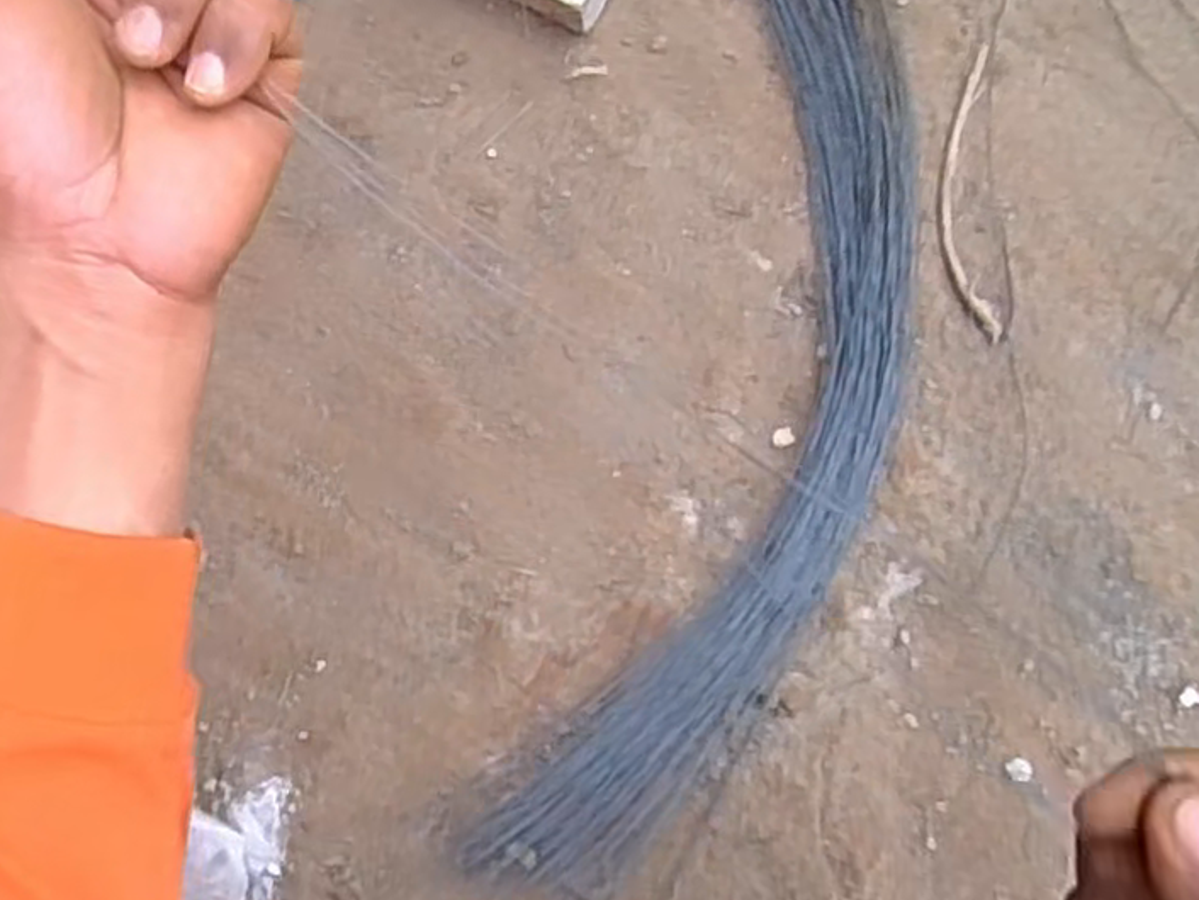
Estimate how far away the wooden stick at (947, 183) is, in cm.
72.9
